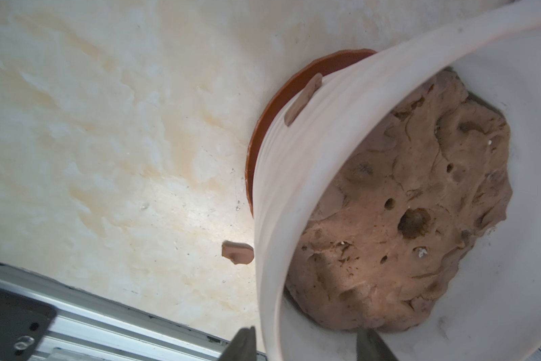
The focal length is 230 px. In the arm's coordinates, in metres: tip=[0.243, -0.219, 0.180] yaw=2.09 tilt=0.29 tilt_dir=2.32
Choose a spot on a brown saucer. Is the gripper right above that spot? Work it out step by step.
Brown saucer: at (276, 106)
Going straight down, the gripper lands at: (255, 190)
Gap right in the image: about 0.022 m
Gap up in the image: about 0.079 m
Image right, in the arm's axes = (cos(yaw), sin(yaw)) = (cos(2.09), sin(2.09)) = (-0.496, 0.868)
Image up, in the arm's axes = (-sin(yaw), cos(yaw)) = (-0.868, -0.496)
Move = gap right * image right + gap up * image up = 0.022 * (-0.496, 0.868) + 0.079 * (-0.868, -0.496) = (-0.079, -0.020) m
Goal = tip + move = (0.243, -0.219) + (-0.079, -0.020) = (0.164, -0.239) m
Distance to move = sqrt((-0.079)^2 + (-0.020)^2) = 0.081 m
Lined up (within 0.02 m)? 0.081 >= 0.02, so no
